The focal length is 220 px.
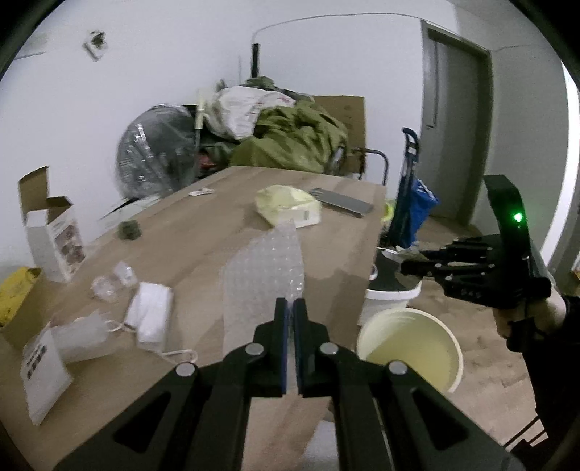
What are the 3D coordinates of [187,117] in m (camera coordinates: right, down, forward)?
(-0.415, -0.543, 0.756)

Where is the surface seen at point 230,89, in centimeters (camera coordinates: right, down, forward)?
(-26.3, -73.5, 82.9)

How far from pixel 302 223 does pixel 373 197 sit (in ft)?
0.873

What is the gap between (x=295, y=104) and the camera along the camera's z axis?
117.2cm

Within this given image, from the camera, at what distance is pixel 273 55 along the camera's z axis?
57.91 inches

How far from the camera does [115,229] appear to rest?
1.431ft

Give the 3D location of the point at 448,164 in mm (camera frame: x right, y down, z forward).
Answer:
(1809, -916, 1863)

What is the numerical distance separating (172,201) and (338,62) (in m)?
1.869

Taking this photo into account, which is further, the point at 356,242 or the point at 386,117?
the point at 386,117

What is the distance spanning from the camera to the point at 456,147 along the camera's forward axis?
68.28 inches

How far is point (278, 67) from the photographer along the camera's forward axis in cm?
153.7

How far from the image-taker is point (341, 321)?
24.2cm

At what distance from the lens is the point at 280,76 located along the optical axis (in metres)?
1.588

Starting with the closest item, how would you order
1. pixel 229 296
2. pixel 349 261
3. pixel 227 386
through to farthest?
pixel 227 386
pixel 229 296
pixel 349 261

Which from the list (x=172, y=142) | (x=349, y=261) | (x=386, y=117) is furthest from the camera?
(x=386, y=117)

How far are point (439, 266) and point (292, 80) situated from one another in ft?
6.772

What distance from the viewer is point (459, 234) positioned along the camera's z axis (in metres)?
1.861

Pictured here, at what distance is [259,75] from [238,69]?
11.88 inches

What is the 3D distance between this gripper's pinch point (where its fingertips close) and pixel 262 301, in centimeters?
3.2

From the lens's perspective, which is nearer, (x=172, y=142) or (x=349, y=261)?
(x=349, y=261)

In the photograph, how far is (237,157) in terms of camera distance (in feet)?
2.739

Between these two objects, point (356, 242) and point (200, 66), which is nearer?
point (356, 242)

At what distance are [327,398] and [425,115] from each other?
8.224ft

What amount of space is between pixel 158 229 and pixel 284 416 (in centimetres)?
43.4

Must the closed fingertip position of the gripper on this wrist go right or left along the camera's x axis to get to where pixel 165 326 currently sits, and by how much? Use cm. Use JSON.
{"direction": "left", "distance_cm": 14.3}

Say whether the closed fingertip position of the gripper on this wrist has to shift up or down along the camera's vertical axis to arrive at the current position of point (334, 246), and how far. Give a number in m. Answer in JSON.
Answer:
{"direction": "up", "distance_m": 0.035}

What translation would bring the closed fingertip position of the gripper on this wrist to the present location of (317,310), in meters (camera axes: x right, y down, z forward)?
(0.038, 0.042, 0.128)
